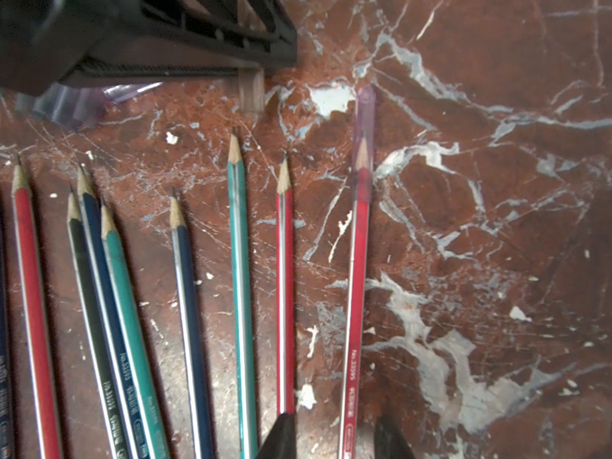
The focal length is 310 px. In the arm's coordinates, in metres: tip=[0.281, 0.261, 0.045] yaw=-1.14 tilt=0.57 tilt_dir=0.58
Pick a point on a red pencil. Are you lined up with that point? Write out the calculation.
Red pencil: at (24, 219)
Spot straight below the gripper: (343, 390)
Offset right in the image ~ -0.149 m
Offset up in the image ~ 0.068 m
Image right, in the arm's axes = (cos(yaw), sin(yaw)) = (cos(-1.14), sin(-1.14)) = (0.418, -0.909)
Image up, in the arm's axes = (-sin(yaw), cos(yaw)) = (0.909, 0.418)
Move = offset right * image right + offset up * image up = -0.149 * (0.418, -0.909) + 0.068 * (0.909, 0.418) = (0.000, 0.164) m
Target = tip + move = (0.281, 0.261) + (0.000, 0.164) = (0.281, 0.425) m
Distance to move = sqrt(0.000**2 + 0.164**2) = 0.164 m
Lined up (within 0.02 m)? 0.164 >= 0.02, so no
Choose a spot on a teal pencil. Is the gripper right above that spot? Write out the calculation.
Teal pencil: at (143, 381)
Spot straight below the gripper: (343, 390)
Offset right in the image ~ -0.086 m
Offset up in the image ~ 0.001 m
Image right, in the arm's axes = (cos(yaw), sin(yaw)) = (cos(-1.14), sin(-1.14)) = (0.418, -0.909)
Image up, in the arm's axes = (-sin(yaw), cos(yaw)) = (0.909, 0.418)
Move = offset right * image right + offset up * image up = -0.086 * (0.418, -0.909) + 0.001 * (0.909, 0.418) = (-0.035, 0.079) m
Target = tip + move = (0.281, 0.261) + (-0.035, 0.079) = (0.246, 0.340) m
Distance to move = sqrt((-0.035)**2 + 0.079**2) = 0.086 m
Lined up (within 0.02 m)? 0.086 >= 0.02, so no
